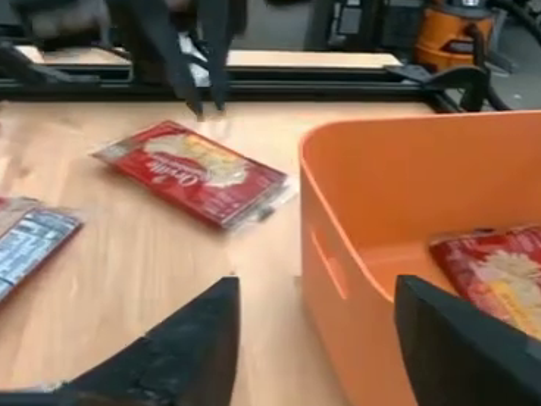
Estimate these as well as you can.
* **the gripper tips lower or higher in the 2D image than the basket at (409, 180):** Lower.
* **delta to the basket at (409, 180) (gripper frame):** 0.093 m right; 0.045 m down; 0.241 m forward.
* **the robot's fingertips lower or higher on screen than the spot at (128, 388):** Higher.
